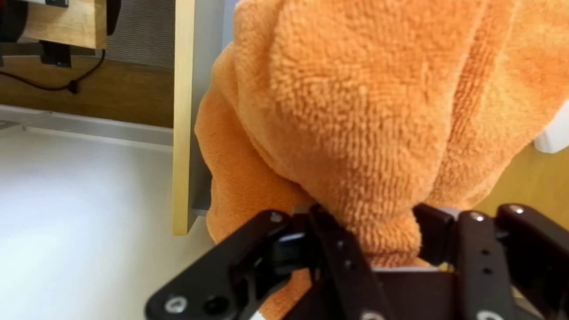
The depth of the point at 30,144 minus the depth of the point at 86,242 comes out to 0.353 metres.
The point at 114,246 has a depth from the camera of 0.608 metres.
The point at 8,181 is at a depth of 0.759 metres.
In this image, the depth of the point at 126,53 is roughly 1.190 metres.
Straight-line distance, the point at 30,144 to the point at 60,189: 0.326 metres.
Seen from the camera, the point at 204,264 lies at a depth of 0.096 metres.
